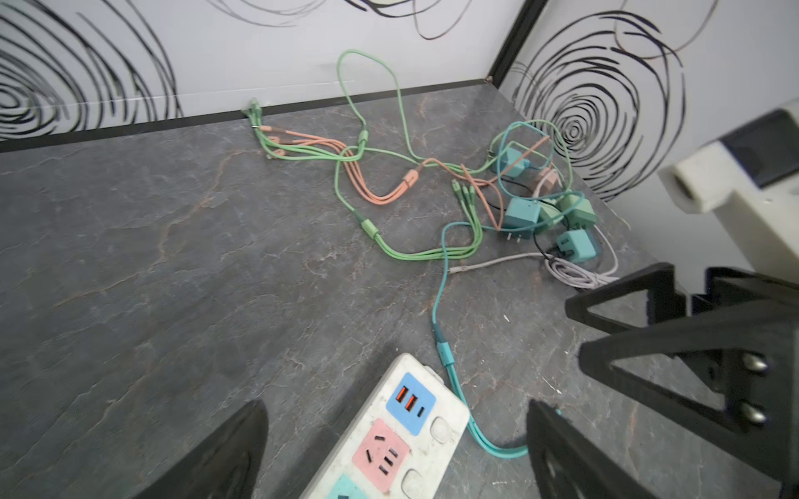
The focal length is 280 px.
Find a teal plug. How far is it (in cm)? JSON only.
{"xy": [575, 243], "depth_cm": 39.3}
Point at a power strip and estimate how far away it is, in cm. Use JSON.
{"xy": [392, 453], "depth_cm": 21.7}
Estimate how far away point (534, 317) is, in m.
0.349
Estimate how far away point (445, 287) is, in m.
0.337
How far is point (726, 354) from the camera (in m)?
0.159
